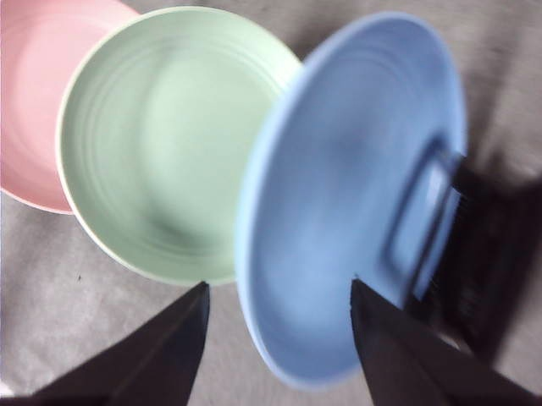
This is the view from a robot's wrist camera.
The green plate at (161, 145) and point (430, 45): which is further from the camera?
The green plate at (161, 145)
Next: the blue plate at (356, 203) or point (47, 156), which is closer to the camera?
The blue plate at (356, 203)
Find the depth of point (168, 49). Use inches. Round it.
~11 inches
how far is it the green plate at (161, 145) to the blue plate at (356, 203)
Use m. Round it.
~0.16 metres
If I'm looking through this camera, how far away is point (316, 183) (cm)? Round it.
~21 centimetres
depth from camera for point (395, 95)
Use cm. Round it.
~22 centimetres
